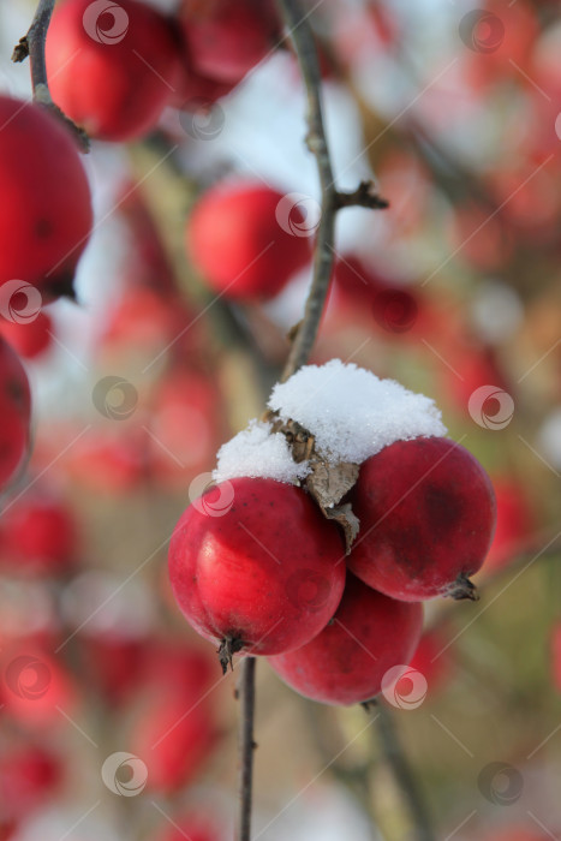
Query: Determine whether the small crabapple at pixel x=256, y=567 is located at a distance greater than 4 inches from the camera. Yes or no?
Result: Yes.
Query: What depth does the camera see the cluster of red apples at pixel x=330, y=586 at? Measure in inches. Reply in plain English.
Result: The scene depth at the cluster of red apples at pixel x=330, y=586 is 7.2 inches.
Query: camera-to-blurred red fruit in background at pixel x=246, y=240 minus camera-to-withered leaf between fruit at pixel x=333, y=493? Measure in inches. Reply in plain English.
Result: Relative to the withered leaf between fruit at pixel x=333, y=493, the blurred red fruit in background at pixel x=246, y=240 is further back by 5.7 inches.
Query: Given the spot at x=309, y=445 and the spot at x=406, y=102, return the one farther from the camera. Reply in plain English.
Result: Given the spot at x=309, y=445 and the spot at x=406, y=102, the farther one from the lens is the spot at x=406, y=102.
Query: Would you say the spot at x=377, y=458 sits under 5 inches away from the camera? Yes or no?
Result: No.
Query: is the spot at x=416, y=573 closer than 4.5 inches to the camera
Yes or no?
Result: No.
